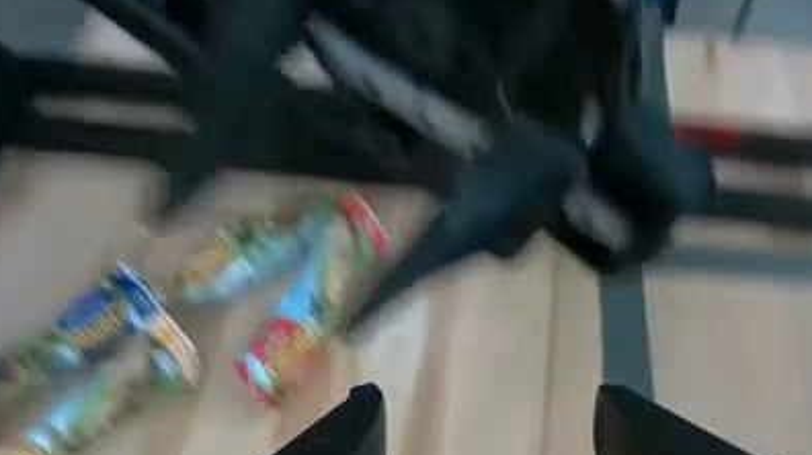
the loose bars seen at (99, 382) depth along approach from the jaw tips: 8 inches.
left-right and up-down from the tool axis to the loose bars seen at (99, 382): 7 inches left, 4 inches down.
